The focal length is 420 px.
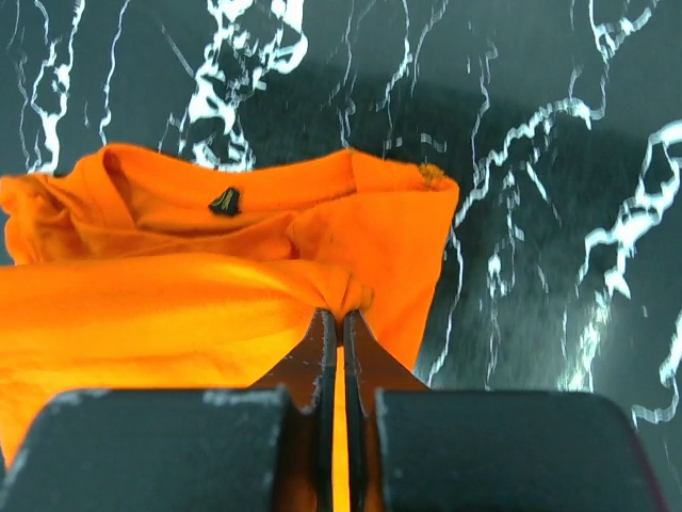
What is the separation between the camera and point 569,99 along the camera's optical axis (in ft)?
0.624

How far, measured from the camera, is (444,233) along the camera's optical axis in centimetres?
19.1

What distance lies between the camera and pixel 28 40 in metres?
0.236

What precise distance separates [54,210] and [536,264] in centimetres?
26.2

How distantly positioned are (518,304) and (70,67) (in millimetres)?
277

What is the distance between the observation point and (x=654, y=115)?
0.185 m

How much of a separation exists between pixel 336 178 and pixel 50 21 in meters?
0.188

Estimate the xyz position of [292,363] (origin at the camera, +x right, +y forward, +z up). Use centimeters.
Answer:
(-1.2, 9.2, -2.3)

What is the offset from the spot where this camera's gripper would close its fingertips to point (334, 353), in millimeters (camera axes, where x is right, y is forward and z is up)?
(-1, -50, -3)

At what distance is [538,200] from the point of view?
19.9cm

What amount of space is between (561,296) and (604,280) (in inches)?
0.83

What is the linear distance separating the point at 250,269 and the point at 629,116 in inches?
7.10

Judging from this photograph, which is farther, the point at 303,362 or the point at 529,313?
the point at 529,313

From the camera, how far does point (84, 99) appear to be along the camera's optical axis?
0.235 metres

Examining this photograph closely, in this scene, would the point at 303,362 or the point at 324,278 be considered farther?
the point at 324,278

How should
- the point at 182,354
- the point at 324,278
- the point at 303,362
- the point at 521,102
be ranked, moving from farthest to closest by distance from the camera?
the point at 521,102, the point at 182,354, the point at 324,278, the point at 303,362

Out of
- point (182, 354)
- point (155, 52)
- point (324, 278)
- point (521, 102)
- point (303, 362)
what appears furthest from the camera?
point (155, 52)

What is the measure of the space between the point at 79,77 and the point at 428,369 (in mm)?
254

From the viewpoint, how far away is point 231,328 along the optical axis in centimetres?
15.8

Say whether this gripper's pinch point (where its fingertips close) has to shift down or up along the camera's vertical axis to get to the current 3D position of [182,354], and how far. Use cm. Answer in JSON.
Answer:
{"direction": "down", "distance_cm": 1.9}

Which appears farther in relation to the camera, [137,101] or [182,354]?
[137,101]

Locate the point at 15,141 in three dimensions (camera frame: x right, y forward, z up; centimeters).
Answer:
(-19.8, 24.7, 7.1)

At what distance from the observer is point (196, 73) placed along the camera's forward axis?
0.221 metres

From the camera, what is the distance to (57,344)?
16.5 centimetres

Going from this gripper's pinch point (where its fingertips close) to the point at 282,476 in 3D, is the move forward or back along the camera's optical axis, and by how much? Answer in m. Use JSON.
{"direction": "back", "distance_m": 0.112}

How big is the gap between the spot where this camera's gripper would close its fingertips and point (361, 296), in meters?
0.011

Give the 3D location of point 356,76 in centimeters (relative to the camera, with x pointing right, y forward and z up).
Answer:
(0.5, 20.6, 9.1)
